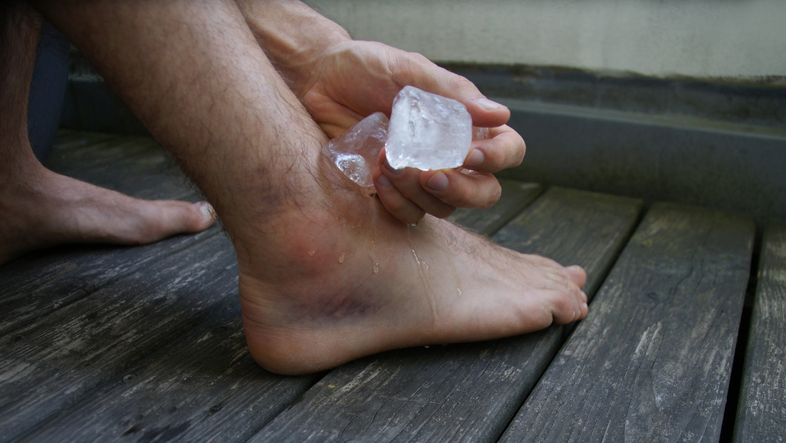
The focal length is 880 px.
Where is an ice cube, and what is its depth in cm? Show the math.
Location: (428, 132)
Edge pixels: (390, 124), (471, 139)
Apparent size = √((471 − 390)² + (139 − 124)²) = 82 px
Actual size ≈ 5.5 cm
Distance = focal length × actual size ÷ apparent size = 880 × 5.5 ÷ 82 = 59.0 cm
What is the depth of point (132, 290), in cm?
72.2
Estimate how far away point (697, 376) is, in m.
0.63
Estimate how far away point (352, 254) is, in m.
0.62
